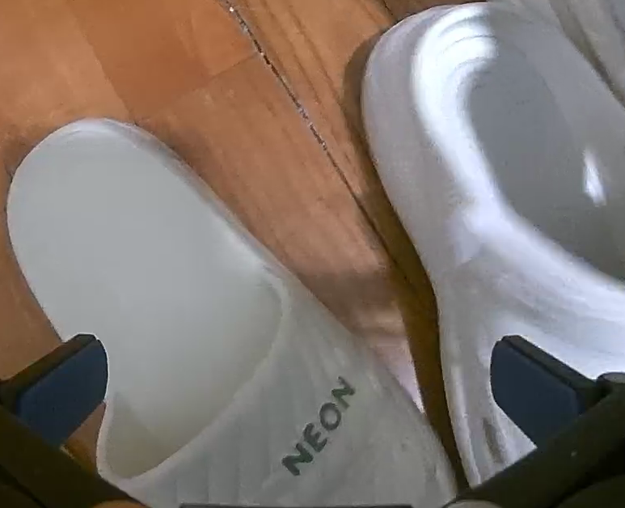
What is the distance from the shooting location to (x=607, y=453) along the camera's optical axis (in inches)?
3.00

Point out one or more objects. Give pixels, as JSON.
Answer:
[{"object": "cream NEON slide", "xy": [190, 300]}]

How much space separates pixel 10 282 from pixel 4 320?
0.063ft

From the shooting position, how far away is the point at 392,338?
277mm

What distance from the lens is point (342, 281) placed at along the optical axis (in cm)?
28.0

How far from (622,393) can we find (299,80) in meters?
0.238

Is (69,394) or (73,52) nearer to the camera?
(69,394)

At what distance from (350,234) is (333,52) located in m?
0.094

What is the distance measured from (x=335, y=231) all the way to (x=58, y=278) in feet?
0.423

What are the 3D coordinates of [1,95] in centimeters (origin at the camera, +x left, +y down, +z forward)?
(16.7, -8.3, 28.6)

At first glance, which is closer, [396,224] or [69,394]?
[69,394]

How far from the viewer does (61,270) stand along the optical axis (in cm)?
25.1

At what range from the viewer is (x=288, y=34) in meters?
0.297

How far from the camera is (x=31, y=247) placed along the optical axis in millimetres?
252

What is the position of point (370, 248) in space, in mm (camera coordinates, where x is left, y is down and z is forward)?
(-27, -2, 283)

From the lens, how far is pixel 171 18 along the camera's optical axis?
296mm

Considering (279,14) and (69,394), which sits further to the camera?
(279,14)

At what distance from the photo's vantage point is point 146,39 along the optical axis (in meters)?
0.294
